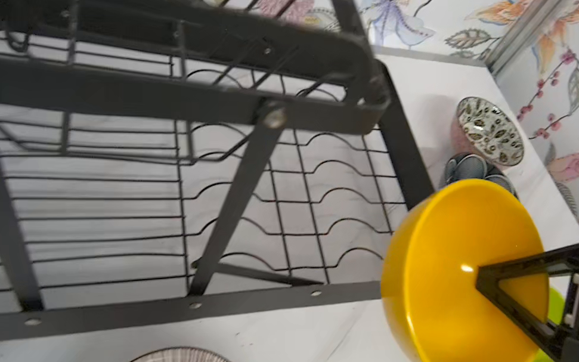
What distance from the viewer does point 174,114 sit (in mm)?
157

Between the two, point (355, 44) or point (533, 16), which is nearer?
point (355, 44)

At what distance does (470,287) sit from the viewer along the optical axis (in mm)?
248

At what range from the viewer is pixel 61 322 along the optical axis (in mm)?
283

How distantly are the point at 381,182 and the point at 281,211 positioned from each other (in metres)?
0.139

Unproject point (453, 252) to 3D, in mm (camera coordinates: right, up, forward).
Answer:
(109, -44, 250)

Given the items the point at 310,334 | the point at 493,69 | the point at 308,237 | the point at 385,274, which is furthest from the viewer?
the point at 493,69

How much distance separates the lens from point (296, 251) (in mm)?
390

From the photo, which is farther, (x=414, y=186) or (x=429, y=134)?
(x=429, y=134)

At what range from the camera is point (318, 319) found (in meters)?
0.381

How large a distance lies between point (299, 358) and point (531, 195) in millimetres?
466

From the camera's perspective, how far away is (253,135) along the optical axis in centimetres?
17.1

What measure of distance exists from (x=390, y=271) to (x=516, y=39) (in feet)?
2.372

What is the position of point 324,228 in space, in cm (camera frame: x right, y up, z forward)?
(3.9, -4.7, 41.5)

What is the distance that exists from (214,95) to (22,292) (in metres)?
0.174

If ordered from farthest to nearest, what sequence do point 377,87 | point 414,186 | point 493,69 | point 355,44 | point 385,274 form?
point 493,69
point 414,186
point 385,274
point 377,87
point 355,44

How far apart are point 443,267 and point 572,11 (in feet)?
2.208

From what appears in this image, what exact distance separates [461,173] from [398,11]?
0.309 metres

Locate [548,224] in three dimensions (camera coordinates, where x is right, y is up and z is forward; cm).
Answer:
(40.4, -6.2, 57.1)

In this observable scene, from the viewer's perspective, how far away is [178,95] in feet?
0.496

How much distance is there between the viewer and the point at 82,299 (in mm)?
334

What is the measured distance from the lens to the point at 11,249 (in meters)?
0.208
